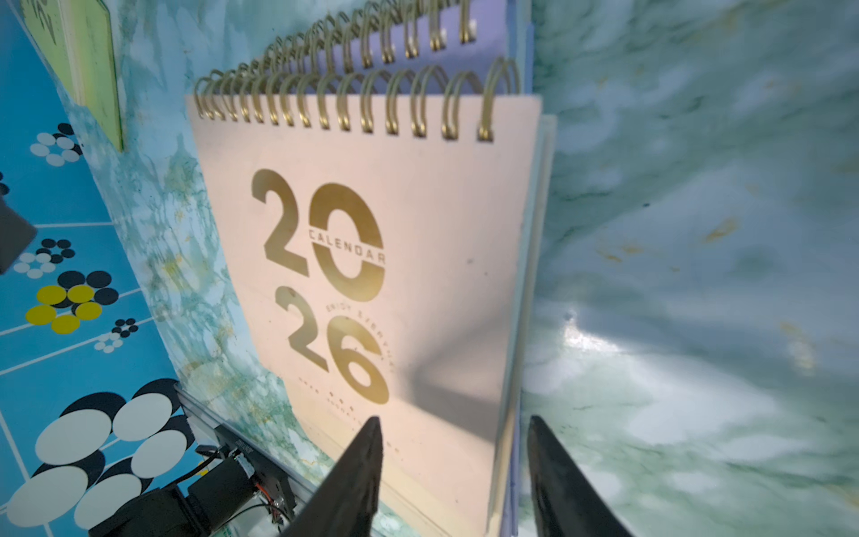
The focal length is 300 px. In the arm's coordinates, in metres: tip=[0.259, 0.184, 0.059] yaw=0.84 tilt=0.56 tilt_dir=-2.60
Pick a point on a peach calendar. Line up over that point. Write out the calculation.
Peach calendar: at (418, 232)
Going straight down, the gripper lands at: (507, 349)
Offset right in the image ≈ -0.007 m
Offset up in the image ≈ 0.061 m
Image right, in the arm's axes = (cos(yaw), sin(yaw)) = (cos(0.84), sin(0.84)) = (0.667, 0.745)
Image up, in the arm's axes = (-sin(yaw), cos(yaw)) = (-0.745, 0.667)
Move = offset right * image right + offset up * image up = -0.007 * (0.667, 0.745) + 0.061 * (-0.745, 0.667) = (-0.050, 0.035) m
Goal = tip + move = (0.259, 0.184) + (-0.050, 0.035) = (0.209, 0.219) m
Length of the move = sqrt((-0.050)^2 + 0.035^2) = 0.061 m
Lined up to begin with (within 0.02 m)? 0.061 >= 0.02, so no
